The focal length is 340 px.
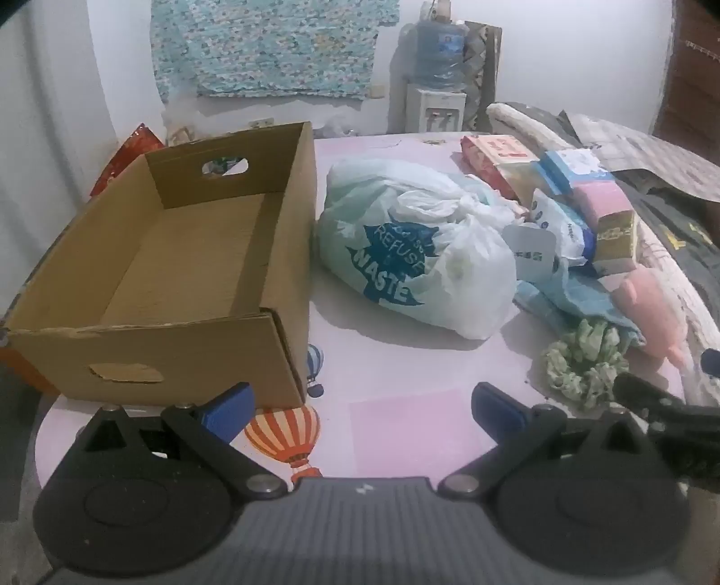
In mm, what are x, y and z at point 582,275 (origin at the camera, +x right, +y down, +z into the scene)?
(238, -33, 309)

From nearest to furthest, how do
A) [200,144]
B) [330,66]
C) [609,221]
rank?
[609,221], [200,144], [330,66]

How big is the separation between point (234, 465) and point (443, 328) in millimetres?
248

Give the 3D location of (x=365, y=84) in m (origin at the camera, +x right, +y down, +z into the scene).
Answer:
(0.009, -1.185, 1.521)

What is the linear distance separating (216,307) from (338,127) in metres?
1.61

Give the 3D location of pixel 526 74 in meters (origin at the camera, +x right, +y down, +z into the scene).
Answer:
(0.947, -1.343, 1.444)

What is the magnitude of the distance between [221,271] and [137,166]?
241mm

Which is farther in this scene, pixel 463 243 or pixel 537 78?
pixel 537 78

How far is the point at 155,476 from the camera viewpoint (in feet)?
0.18

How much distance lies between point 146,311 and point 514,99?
81.58 inches

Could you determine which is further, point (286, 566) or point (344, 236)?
point (344, 236)

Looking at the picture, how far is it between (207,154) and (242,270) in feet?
0.76

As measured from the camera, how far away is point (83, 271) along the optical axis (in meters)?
0.28

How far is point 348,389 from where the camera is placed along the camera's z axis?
0.25 metres

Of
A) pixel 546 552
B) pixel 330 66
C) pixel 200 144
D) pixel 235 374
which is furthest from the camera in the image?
pixel 330 66

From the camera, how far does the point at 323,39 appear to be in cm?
130.4

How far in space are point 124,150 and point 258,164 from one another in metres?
1.12

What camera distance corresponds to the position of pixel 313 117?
5.344 ft

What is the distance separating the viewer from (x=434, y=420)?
0.23m

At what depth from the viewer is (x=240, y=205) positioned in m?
0.45

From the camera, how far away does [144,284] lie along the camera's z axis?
0.34 metres

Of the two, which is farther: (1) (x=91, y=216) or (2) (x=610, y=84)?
(2) (x=610, y=84)

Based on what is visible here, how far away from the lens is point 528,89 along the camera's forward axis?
151.6 cm
